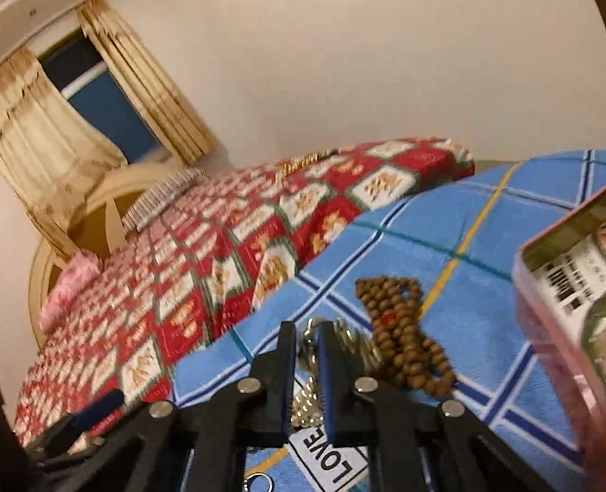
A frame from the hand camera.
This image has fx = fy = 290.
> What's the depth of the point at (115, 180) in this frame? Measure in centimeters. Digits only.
165.7
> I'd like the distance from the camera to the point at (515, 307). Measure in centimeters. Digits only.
12.4
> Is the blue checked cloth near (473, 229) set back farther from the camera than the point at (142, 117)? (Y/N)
N.
